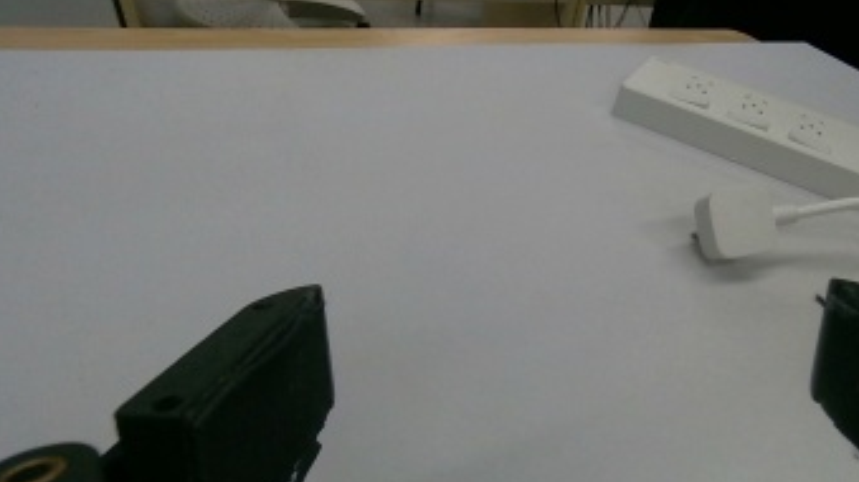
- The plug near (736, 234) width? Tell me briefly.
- Best guess: 0.040 meters.
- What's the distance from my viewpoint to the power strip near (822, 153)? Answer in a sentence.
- The depth is 0.371 meters.
